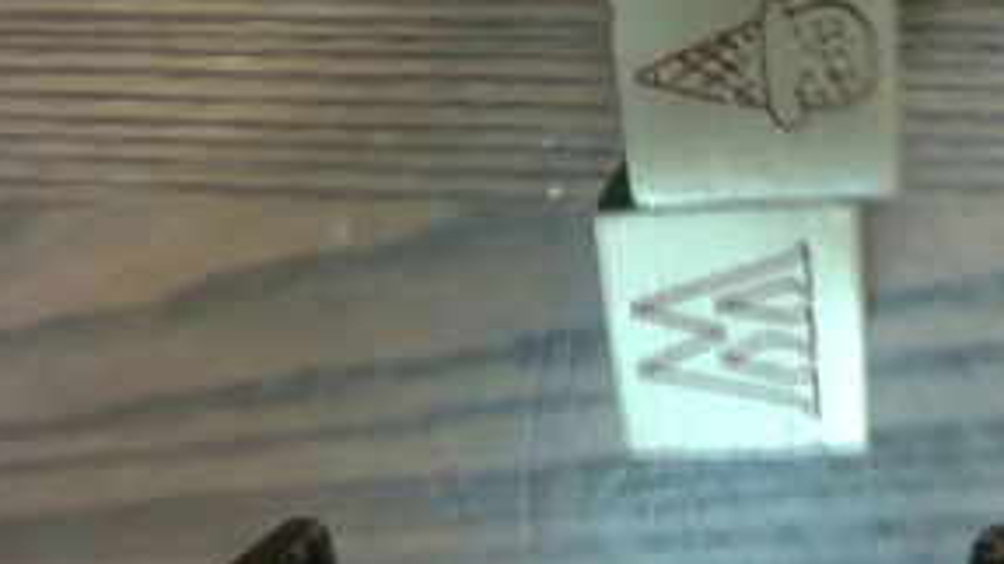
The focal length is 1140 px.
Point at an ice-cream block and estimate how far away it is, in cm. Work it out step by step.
Pixel: (750, 1)
Edges: (620, 76), (892, 52)
Size in pixels = sqrt((892 - 620)^2 + (76 - 52)^2) = 273 px
True size ≈ 2.8 cm
Depth = focal length * true size / size in pixels = 1140 * 2.8 / 273 = 11.7 cm
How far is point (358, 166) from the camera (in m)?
0.161
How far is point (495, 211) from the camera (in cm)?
16.0
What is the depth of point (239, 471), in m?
0.180
